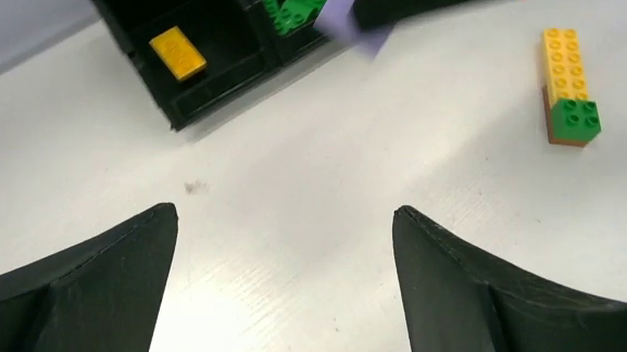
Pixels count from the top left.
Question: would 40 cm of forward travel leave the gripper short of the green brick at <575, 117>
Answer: No

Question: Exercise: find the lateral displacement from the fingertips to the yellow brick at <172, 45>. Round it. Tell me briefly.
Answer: 13 cm left, more or less.

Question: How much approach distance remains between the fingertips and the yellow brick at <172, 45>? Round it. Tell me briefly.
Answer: The yellow brick at <172, 45>: 29 cm.

